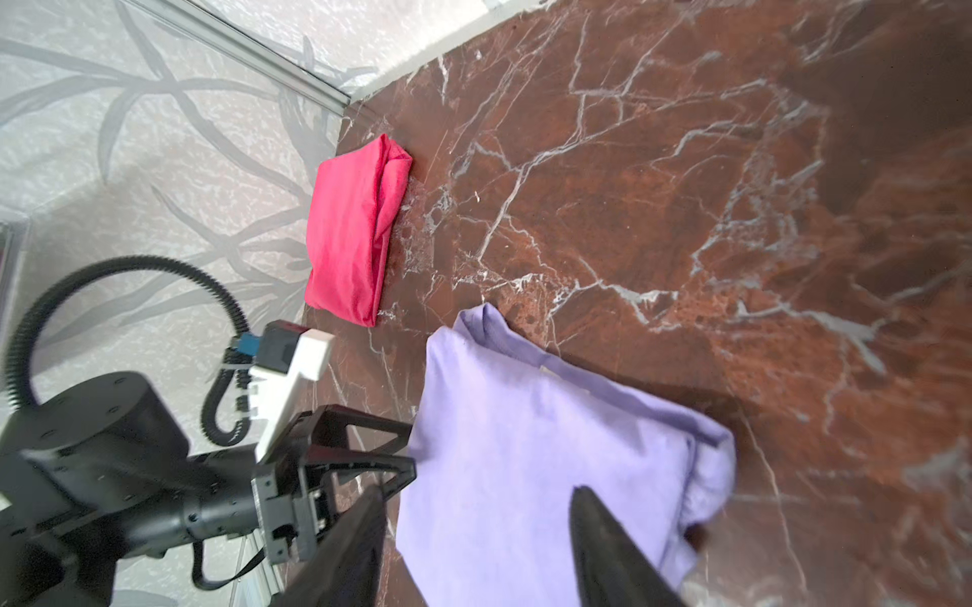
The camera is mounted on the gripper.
Q1. To center the cloth at (x=359, y=188) on the gripper's axis, what sideways and vertical motion is required?
A1. Lining the jaws up with the cloth at (x=359, y=188) requires a translation of 14.0 cm left and 1.5 cm up.

Q2. Please estimate how far the cloth at (x=359, y=188) lies ahead of the gripper tips along its pointing axis.
A2. To be level with the cloth at (x=359, y=188), the gripper must still advance 39.1 cm.

